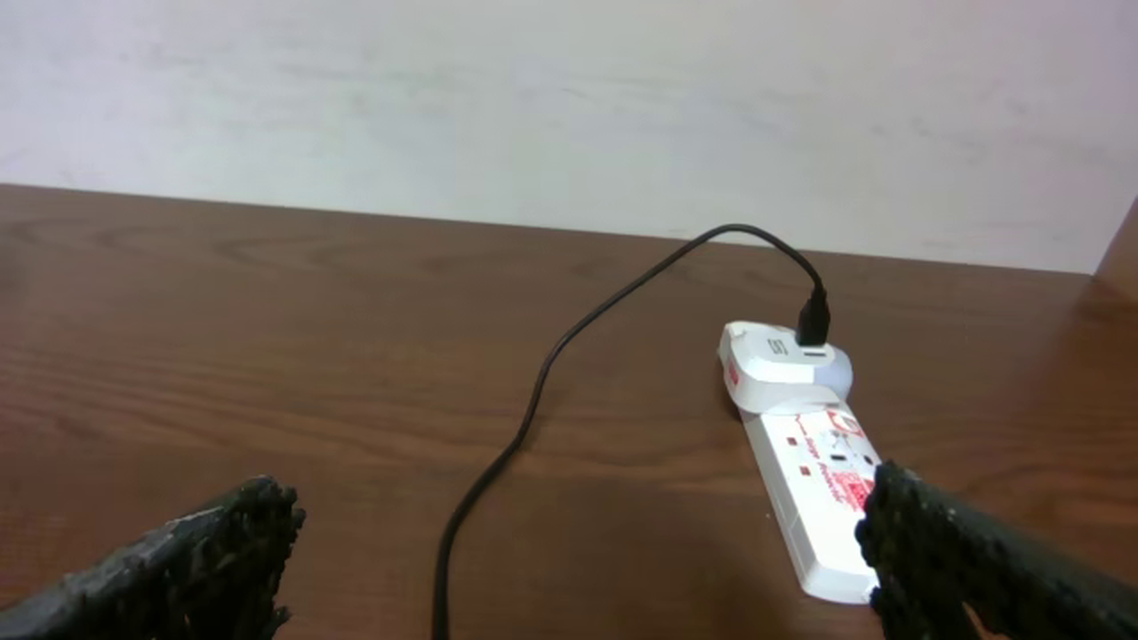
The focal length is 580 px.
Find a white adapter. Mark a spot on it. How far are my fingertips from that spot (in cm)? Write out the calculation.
Where the fingertips would meet: pixel (562, 529), depth ≈ 9.5 cm
White adapter: pixel (788, 381), depth ≈ 32.4 cm
Forward = object depth - fingertip depth = 32.4 - 9.5 = 22.9 cm
Right of the fingertips ≈ 12.7 cm
Down from the fingertips ≈ 0.1 cm
Straight-line distance = √(forward² + right² + down²) = √(22.9² + 12.7² + 0.1²) = 26.2 cm
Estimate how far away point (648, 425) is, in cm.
35.9
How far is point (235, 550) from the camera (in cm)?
8.1
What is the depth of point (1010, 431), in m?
0.382
